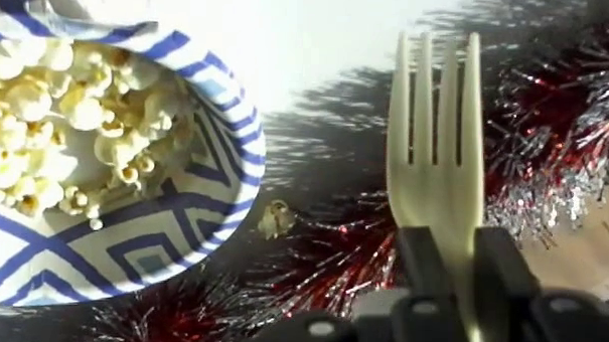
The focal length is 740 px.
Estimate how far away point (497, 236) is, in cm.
15.9
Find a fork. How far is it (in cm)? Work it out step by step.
Pixel: (433, 141)
Opposite edges: (389, 199), (482, 197)
Span in pixels = √((482 - 389)² + (199 - 197)²) = 93 px
Actual span ≈ 2.3 cm
Depth = focal length × actual span / span in pixels = 740 × 2.3 / 93 = 18.3 cm
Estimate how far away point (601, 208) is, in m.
0.395
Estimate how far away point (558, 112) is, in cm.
34.0
